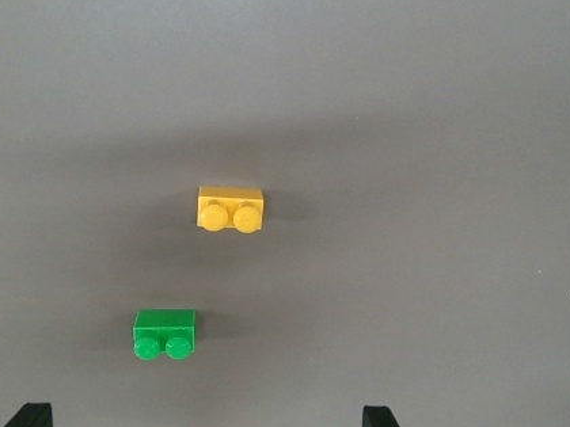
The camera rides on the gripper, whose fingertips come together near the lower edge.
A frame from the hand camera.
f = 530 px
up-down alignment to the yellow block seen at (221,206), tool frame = 4.6 cm up.
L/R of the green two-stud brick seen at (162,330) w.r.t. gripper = Left.
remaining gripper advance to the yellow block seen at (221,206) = 33.3 cm.
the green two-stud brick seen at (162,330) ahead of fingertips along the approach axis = 37.6 cm.
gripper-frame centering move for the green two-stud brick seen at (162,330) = 7.4 cm left, 8.5 cm down.
